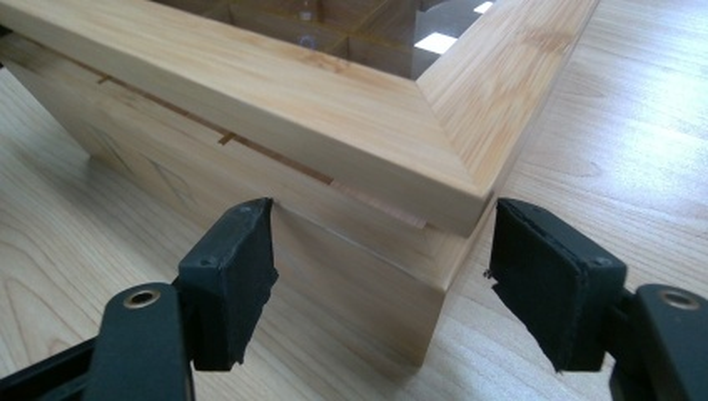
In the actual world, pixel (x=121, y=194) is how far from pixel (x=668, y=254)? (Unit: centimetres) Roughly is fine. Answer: 28cm
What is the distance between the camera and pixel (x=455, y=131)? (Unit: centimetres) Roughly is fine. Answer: 7cm
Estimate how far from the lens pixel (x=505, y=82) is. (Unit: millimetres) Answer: 81mm
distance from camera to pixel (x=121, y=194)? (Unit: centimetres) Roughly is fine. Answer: 21cm
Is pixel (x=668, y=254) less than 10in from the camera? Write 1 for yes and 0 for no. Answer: 1
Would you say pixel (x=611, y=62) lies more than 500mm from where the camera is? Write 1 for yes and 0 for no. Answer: 0
